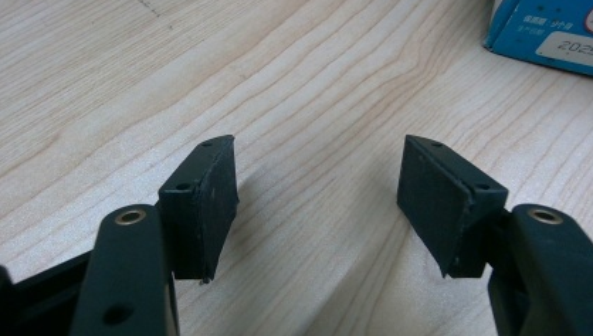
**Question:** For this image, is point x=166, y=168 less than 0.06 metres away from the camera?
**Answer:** no

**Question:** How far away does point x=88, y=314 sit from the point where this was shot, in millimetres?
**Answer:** 46 millimetres

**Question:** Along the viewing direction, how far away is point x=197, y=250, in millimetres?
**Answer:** 72 millimetres

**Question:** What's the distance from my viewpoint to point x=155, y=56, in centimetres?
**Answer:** 13.3 centimetres

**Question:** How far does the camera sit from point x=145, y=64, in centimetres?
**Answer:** 13.1 centimetres

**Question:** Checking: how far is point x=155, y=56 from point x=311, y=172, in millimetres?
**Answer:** 87 millimetres

